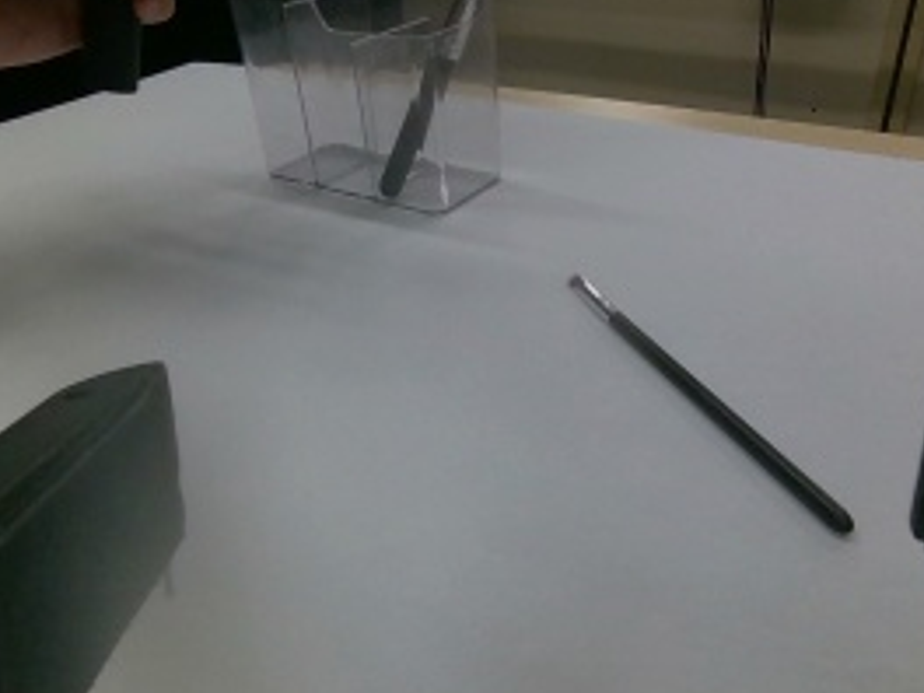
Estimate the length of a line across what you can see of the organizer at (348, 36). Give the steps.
True span ≈ 12.9 cm
Edge pixels: (253, 92), (495, 92)
Span in the image = 495 − 253 = 242 px
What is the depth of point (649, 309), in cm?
28.9
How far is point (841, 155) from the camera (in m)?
0.401
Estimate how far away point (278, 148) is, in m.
0.414
